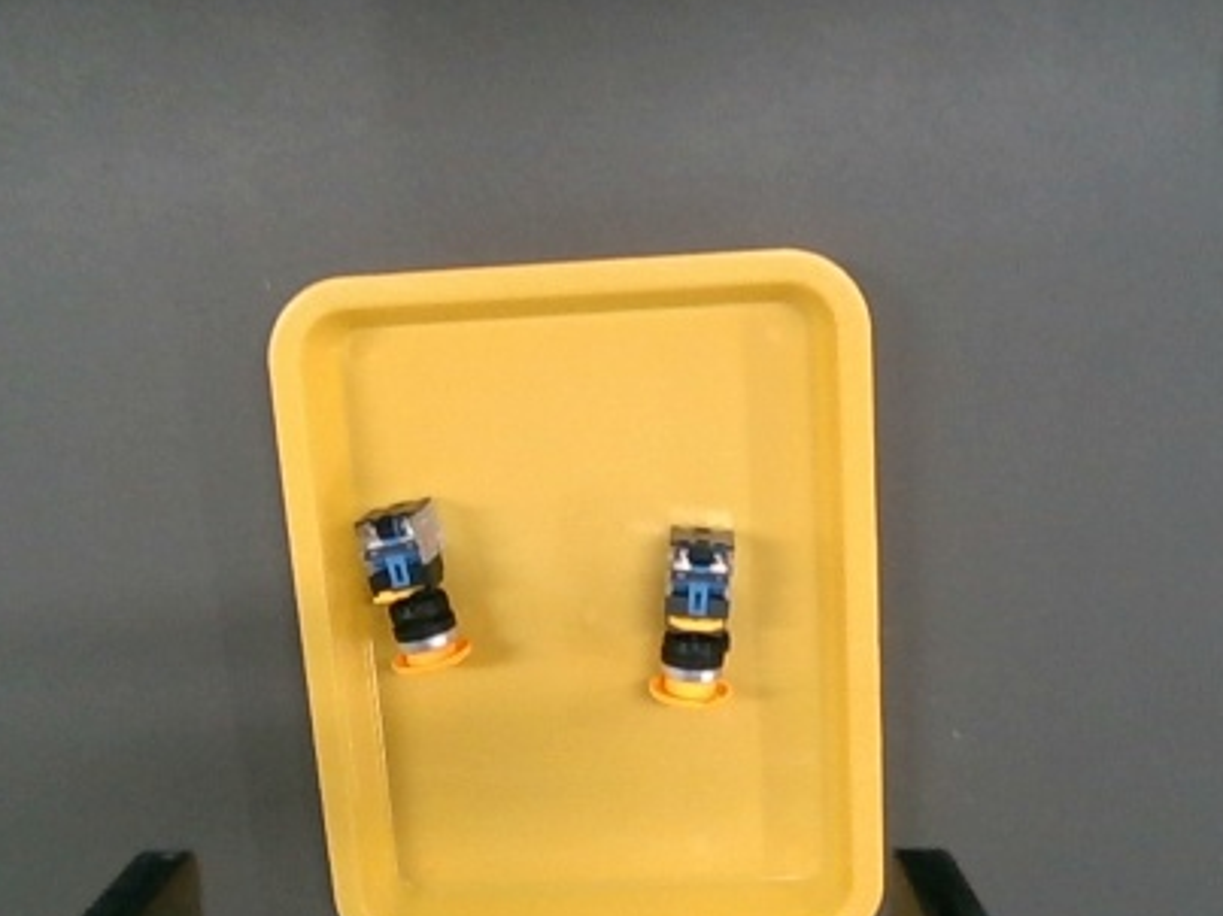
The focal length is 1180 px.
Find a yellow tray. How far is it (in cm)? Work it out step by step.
Position in the image: (520, 808)
Opposite edges: (301, 619), (875, 599)
Span in the image = √((875 - 301)² + (619 - 599)²) = 574 px
Physical span ≈ 26.3 cm
Depth = focal length × physical span / span in the image = 1180 × 26.3 / 574 = 54.1 cm
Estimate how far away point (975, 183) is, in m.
0.520
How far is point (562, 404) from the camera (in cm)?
54.8
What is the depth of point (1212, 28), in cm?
50.2
